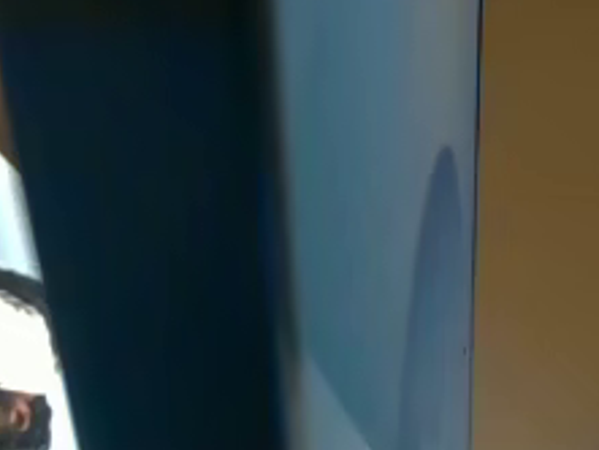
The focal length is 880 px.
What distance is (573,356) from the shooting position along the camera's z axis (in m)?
0.936

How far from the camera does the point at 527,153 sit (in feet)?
2.879

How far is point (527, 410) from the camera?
0.965m

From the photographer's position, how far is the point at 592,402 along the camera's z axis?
95.0 cm

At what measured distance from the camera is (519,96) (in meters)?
0.861

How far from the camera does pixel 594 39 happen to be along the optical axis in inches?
32.81

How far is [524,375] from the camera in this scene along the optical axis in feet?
3.125

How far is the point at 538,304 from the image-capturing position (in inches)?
36.42
